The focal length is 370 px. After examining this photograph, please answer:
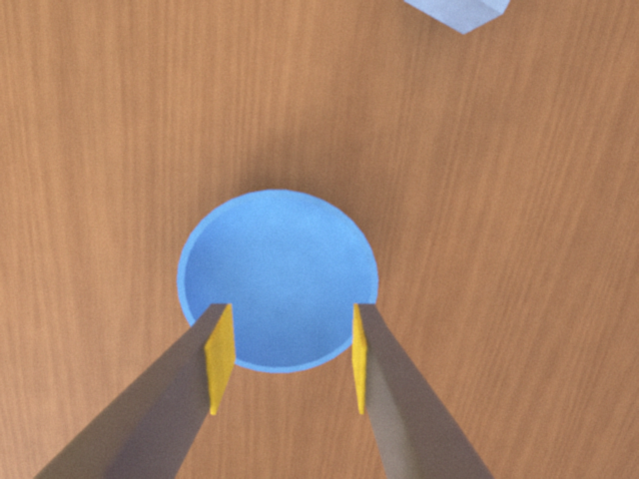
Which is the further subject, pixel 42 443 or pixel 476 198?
pixel 42 443

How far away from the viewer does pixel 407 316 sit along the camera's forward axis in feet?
0.646

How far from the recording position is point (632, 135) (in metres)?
0.173

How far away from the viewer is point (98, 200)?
0.560 ft

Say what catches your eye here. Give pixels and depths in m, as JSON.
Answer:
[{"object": "bowl", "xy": [280, 277], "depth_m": 0.182}]

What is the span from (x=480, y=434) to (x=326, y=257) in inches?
5.88

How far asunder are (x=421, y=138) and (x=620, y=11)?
95 millimetres

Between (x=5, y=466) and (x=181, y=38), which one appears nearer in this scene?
(x=181, y=38)

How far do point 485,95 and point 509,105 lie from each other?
12 millimetres

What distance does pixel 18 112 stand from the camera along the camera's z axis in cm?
15.8

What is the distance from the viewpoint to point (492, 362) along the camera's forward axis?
208mm

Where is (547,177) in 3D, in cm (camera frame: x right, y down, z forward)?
(10.8, -3.0, 17.7)

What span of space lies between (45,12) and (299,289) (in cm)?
15.5

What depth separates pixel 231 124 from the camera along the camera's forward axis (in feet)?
0.536

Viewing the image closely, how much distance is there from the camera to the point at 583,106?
6.62 inches

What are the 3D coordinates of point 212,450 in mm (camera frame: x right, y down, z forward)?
(-63, 123, 218)

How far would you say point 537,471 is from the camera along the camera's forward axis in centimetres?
23.6
